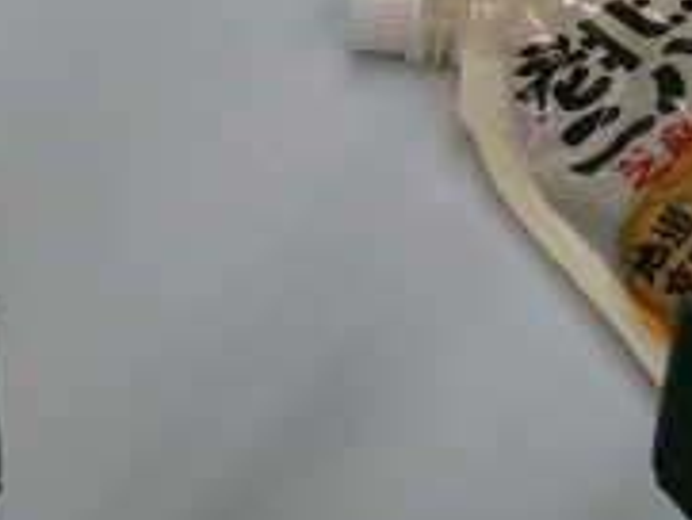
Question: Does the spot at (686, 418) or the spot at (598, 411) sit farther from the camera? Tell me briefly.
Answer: The spot at (598, 411), by depth.

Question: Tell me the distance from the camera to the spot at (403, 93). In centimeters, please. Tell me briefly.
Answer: Approximately 21 cm.

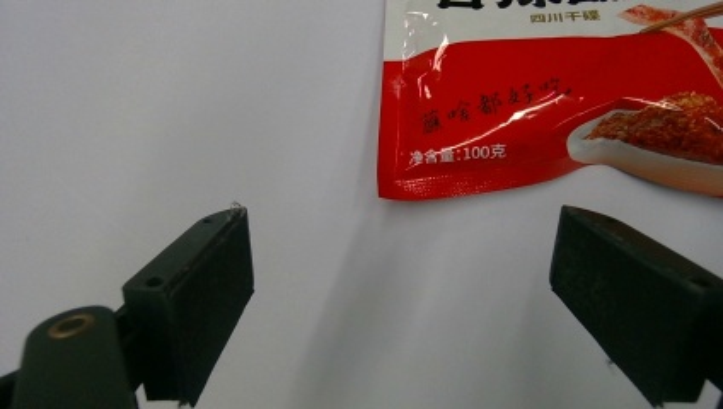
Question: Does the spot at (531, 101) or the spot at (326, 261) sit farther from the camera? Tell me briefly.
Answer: The spot at (326, 261), by depth.

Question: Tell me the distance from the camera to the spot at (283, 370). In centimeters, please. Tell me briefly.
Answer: Approximately 16 cm.

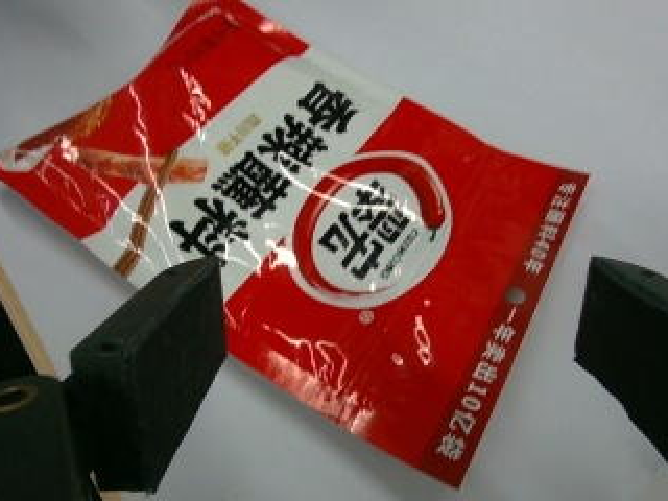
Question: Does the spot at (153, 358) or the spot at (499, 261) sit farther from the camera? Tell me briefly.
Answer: The spot at (499, 261), by depth.

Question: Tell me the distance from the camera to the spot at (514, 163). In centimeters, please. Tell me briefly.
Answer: Approximately 22 cm.

